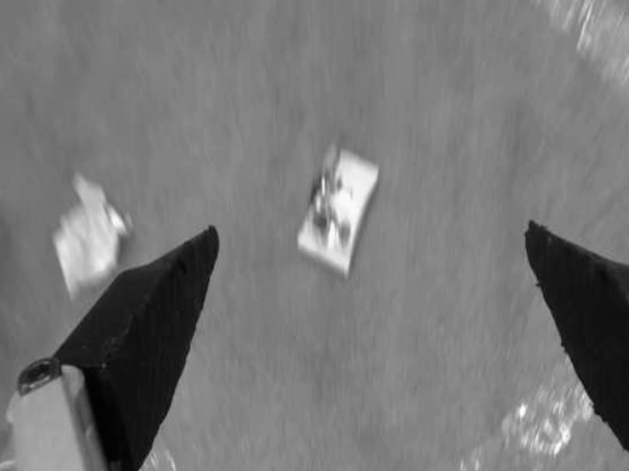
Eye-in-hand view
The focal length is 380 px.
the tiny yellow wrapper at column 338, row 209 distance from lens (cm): 37.7
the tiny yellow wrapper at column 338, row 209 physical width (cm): 5.7
